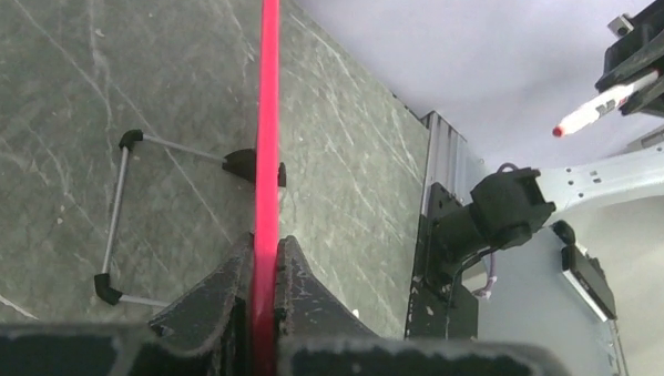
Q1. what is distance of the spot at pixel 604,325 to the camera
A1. 97.1 cm

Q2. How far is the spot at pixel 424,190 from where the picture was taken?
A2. 73.6 cm

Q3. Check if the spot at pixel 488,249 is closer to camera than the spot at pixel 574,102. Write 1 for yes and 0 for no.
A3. 1

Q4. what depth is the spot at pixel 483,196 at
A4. 61.6 cm

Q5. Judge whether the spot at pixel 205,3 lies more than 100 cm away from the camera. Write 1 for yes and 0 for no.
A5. 0

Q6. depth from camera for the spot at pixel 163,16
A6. 51.9 cm

